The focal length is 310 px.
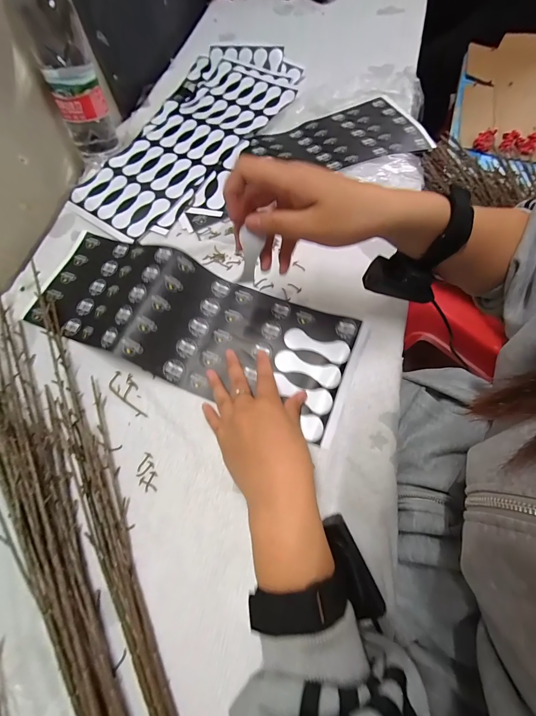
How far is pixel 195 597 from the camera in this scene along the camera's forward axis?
0.894 feet

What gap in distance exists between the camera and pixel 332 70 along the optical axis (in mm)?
775

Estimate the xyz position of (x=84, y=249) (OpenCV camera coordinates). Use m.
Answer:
(-0.246, -0.145, 0.419)

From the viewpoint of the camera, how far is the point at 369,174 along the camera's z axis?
0.427 meters

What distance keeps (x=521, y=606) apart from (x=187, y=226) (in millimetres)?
477

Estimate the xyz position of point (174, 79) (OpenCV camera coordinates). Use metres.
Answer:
(-0.178, -0.533, 0.598)

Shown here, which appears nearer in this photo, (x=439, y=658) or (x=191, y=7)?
(x=439, y=658)

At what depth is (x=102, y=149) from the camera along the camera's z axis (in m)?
0.493

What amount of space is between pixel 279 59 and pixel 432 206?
0.530 metres

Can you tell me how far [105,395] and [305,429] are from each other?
0.221 m

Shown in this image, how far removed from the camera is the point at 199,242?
0.414m

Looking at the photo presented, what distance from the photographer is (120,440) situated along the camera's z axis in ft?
1.063

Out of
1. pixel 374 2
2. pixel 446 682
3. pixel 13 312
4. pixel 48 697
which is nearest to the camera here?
pixel 48 697

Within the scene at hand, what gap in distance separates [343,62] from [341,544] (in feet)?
3.283

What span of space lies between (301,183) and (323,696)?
32.1 cm

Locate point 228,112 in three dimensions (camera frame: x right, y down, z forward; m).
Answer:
(-0.066, -0.413, 0.526)

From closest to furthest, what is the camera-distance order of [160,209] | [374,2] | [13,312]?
[13,312] < [160,209] < [374,2]

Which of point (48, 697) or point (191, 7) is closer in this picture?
point (48, 697)

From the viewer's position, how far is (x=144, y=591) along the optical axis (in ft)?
0.889

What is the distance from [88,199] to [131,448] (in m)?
0.362

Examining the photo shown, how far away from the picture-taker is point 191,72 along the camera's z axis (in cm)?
60.1

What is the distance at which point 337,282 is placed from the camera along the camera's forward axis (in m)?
0.393

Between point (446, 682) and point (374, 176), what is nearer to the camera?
point (446, 682)
